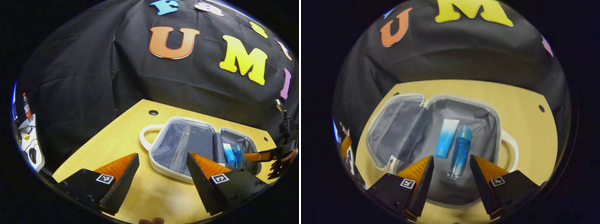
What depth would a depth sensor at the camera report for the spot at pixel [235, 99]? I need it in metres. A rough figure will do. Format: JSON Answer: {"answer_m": 0.43}
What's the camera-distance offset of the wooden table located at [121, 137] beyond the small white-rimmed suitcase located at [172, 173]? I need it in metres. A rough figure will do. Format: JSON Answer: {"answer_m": 0.17}
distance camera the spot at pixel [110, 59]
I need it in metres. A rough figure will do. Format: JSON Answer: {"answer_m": 0.55}
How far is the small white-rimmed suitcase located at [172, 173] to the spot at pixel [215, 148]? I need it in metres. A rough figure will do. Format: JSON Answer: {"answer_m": 0.17}
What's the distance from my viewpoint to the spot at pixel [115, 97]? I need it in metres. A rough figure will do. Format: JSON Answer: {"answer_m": 0.72}
